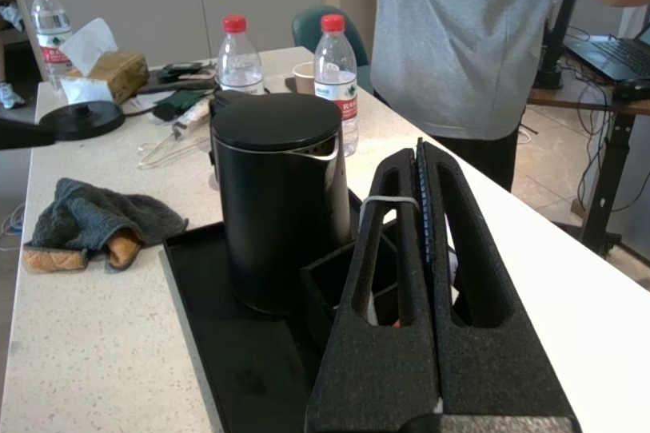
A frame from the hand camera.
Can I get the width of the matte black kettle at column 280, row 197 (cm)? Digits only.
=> 11.8
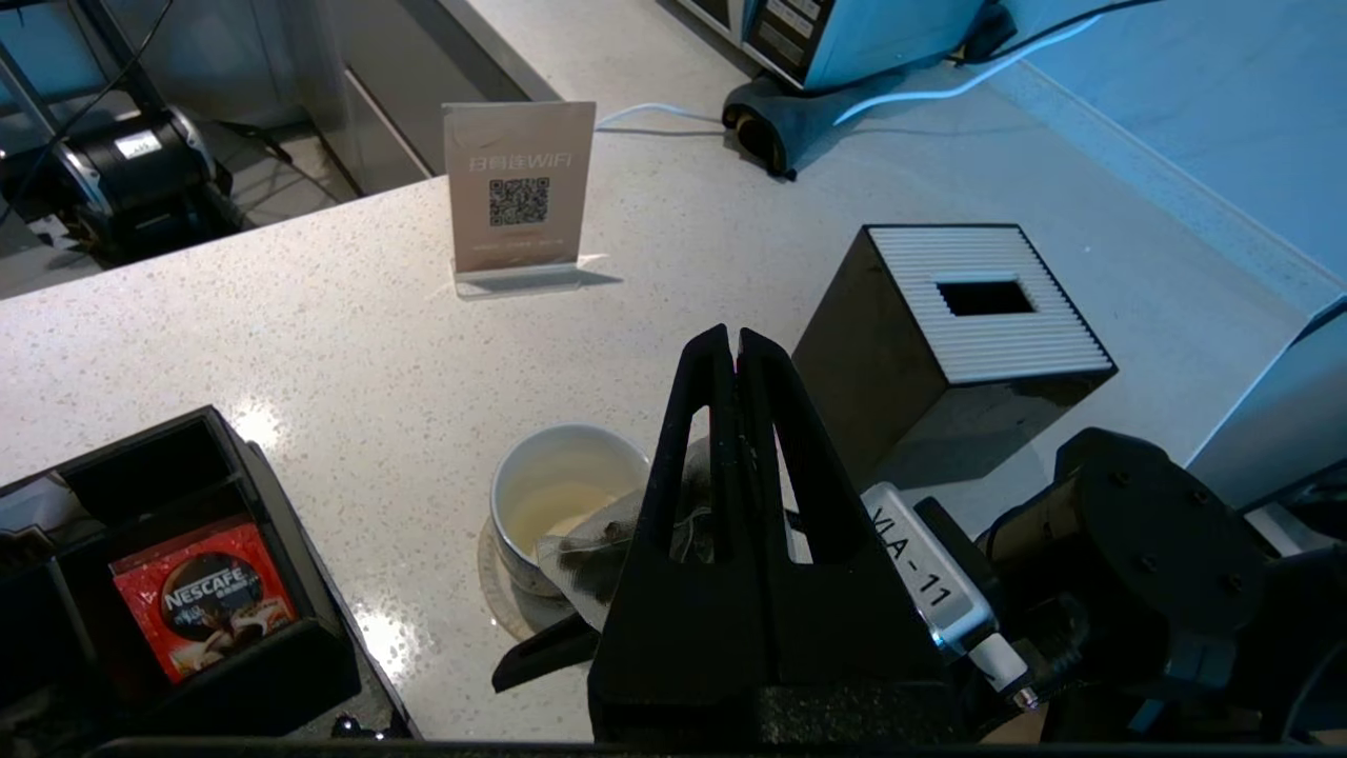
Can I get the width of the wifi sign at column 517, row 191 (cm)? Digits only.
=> 9.8
